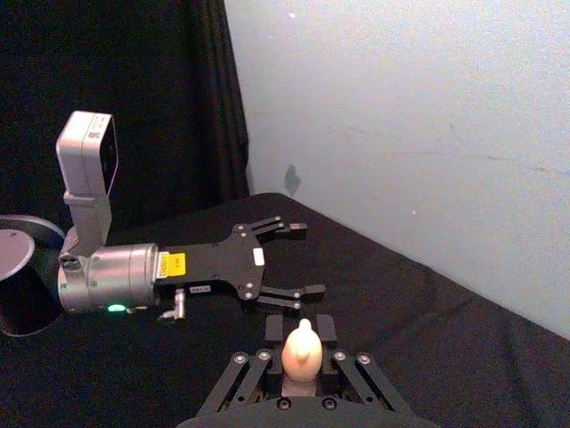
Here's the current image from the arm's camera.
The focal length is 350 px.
**Question:** What's the range from the camera to the point seen at [302, 350]? Give it in millimeters.
**Answer:** 129mm.

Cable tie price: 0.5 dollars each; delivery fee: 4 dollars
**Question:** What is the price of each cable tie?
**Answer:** Each cable tie costs 0.5 dollars.

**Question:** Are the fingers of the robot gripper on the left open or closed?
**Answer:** The fingers of the gripper on the left are open.

**Question:** Estimate the camera's range to the point at [312, 251]. Give it in millimeters.
**Answer:** 587mm.

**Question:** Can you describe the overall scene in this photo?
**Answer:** A silver and black robot arm with a two-fingered gripper reaches in from the left over a dark cloth-like surface. Another black gripper at the bottom of the view has a pale rounded object between its fingers. A plain light wall is on the right, and dark fabric hangs at the back left.

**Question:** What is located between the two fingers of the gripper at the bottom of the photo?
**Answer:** A pale, rounded object with a small tip on top is between the gripper's fingers.

